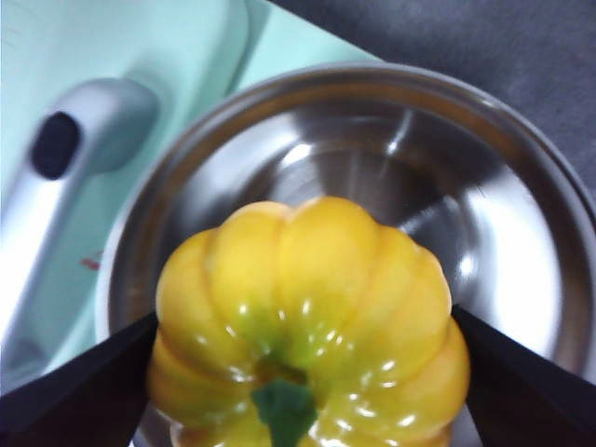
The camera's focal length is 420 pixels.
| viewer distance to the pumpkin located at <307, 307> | 8.7 centimetres |
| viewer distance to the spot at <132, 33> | 16.2 centimetres |
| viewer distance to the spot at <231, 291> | 9.0 centimetres |
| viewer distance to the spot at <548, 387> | 7.8 centimetres |
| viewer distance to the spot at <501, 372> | 9.0 centimetres |
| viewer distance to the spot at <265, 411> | 8.3 centimetres |
